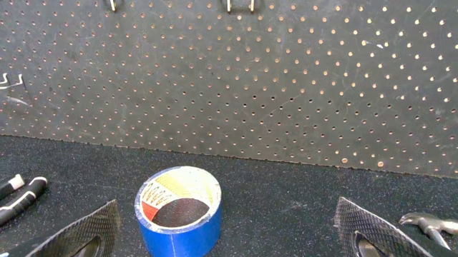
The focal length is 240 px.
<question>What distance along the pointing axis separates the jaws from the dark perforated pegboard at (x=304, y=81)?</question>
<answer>Something like 0.236 metres.</answer>
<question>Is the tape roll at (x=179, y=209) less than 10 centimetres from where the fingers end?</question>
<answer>no</answer>
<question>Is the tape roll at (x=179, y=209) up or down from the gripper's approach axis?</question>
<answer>To aim directly at the tape roll at (x=179, y=209), the end effector must shift, in its own frame, down.</answer>
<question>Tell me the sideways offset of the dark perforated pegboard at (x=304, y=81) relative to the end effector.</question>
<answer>Roughly 0.098 metres right for the dark perforated pegboard at (x=304, y=81).</answer>
